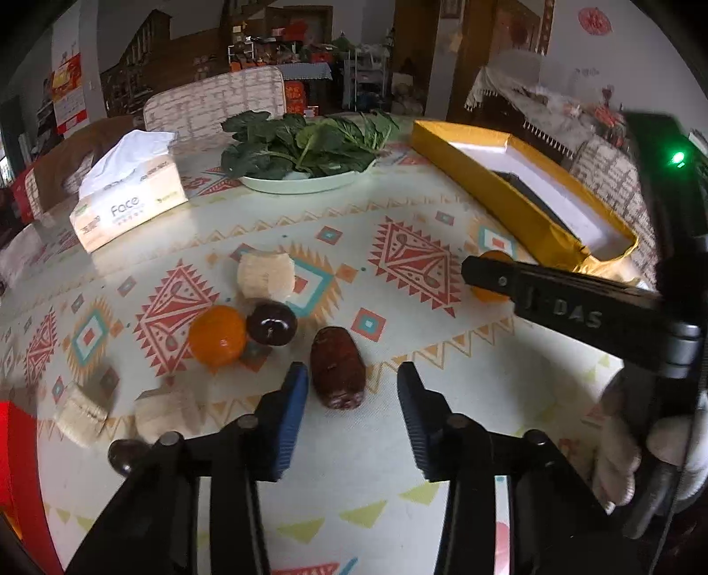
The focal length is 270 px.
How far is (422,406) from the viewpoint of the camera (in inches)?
3.44

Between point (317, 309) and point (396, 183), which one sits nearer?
point (317, 309)

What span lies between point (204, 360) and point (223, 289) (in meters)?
0.066

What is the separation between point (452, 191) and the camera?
0.936 feet

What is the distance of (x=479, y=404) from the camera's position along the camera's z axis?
0.445ft

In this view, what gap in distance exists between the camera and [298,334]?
6.31 inches

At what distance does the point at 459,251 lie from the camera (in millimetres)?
217

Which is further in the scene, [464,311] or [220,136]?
[220,136]

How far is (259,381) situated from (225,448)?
0.252ft

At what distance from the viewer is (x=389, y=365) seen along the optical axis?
0.150 meters

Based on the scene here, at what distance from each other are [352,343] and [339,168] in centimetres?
17.9

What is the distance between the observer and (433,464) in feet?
0.223

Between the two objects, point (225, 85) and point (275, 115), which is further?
point (275, 115)

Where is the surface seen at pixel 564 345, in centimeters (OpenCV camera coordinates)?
(16.2, 3.6, 16.0)

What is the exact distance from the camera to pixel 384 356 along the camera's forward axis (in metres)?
0.154

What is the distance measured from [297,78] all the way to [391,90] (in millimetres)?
1551

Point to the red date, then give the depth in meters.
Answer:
(337, 374), 0.121 meters

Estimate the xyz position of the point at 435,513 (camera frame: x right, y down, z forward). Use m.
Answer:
(0.041, 0.106, 0.098)
